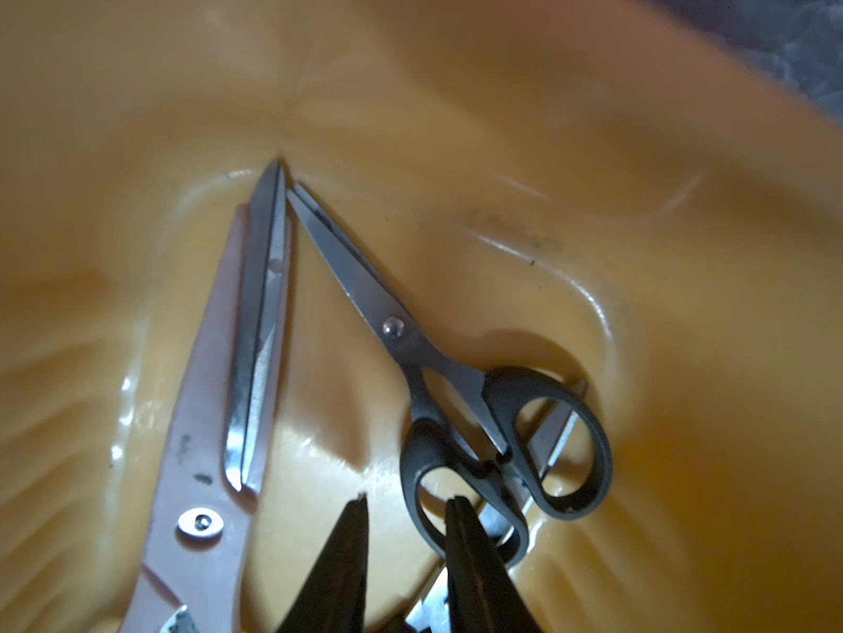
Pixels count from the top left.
Input: How much distance separates the camera from the scissors at (184, 598)? (in millimeters) A rough figure will do. Digits only.
Output: 97
Input: The scissors at (184, 598): lateral and vertical shift needed to align the TCP? (in millimeters) A rough figure will do. Digits only. Use signs: + is right and up.
Output: [-61, -21]
